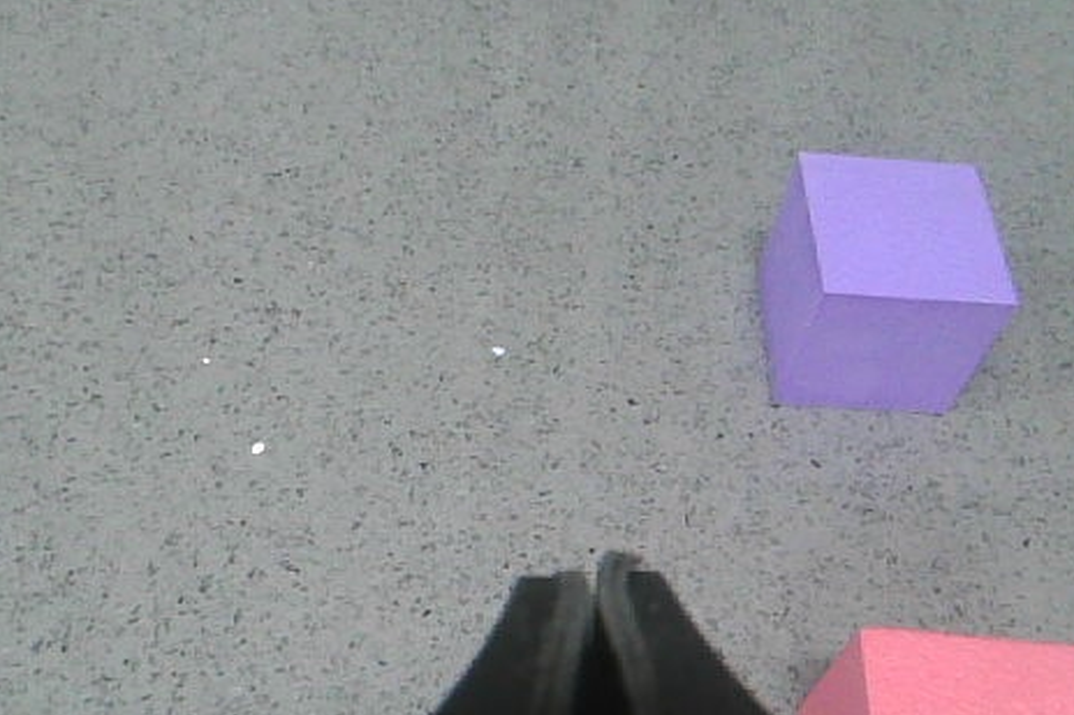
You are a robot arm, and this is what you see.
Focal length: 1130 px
Operator: Looking at the purple cube @ column 887, row 285, how wide is it in centimeters?
Robot: 8.9
Operator: camera to the purple cube @ column 887, row 285 distance pls
Answer in centimeters.
Robot: 34.4
